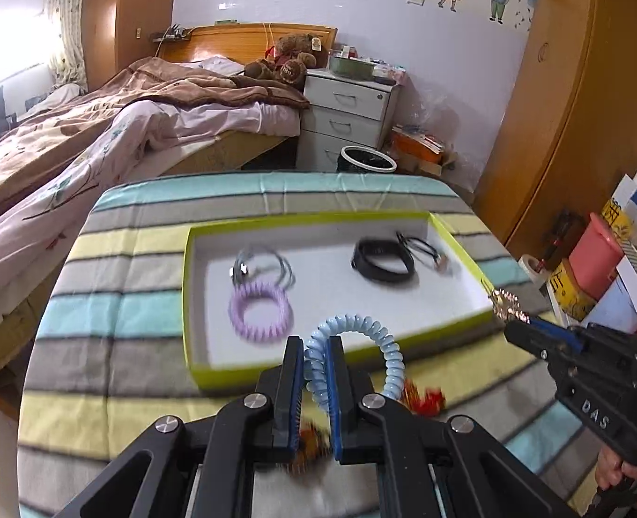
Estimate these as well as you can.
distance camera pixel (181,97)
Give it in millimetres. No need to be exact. 804 millimeters
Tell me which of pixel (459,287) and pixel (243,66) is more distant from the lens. Pixel (243,66)
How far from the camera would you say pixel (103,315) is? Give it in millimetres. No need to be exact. 197 millimeters
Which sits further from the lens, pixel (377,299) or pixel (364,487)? Pixel (377,299)
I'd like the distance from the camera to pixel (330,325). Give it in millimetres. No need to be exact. 133 millimeters
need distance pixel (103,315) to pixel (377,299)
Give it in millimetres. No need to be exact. 252 millimeters
